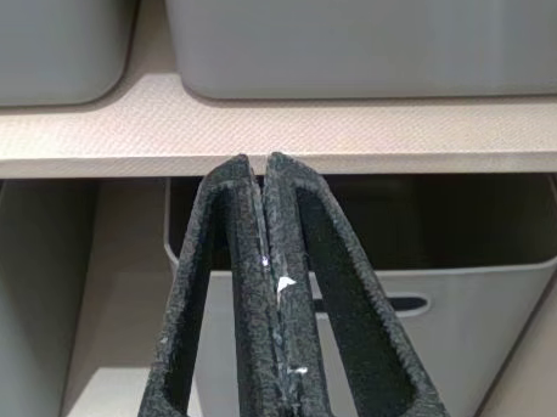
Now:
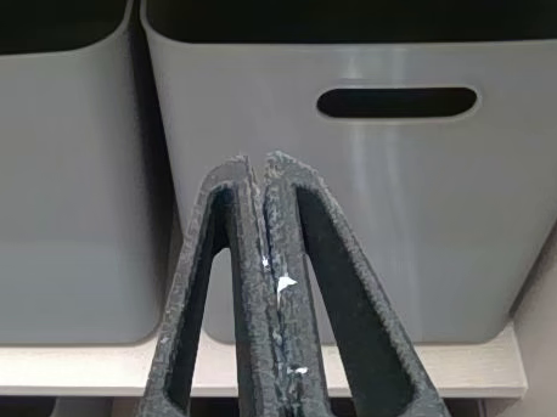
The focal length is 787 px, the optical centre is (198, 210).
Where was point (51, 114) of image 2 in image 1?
out of view
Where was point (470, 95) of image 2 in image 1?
out of view
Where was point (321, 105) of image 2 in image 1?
out of view
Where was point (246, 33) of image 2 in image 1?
out of view
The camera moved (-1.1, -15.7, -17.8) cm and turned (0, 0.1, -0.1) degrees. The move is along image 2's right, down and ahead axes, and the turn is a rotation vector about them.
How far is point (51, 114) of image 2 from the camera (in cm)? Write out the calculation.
In image 1: out of view, so can't triangulate
Depth by eye ≈ 40.3 cm
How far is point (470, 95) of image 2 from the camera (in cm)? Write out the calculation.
In image 1: out of view, so can't triangulate
Depth by eye ≈ 39.9 cm
